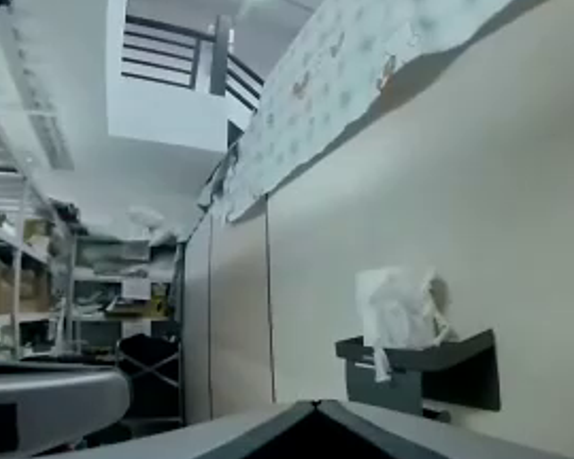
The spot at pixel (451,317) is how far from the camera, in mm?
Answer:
354 millimetres
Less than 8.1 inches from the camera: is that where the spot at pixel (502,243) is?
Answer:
nope
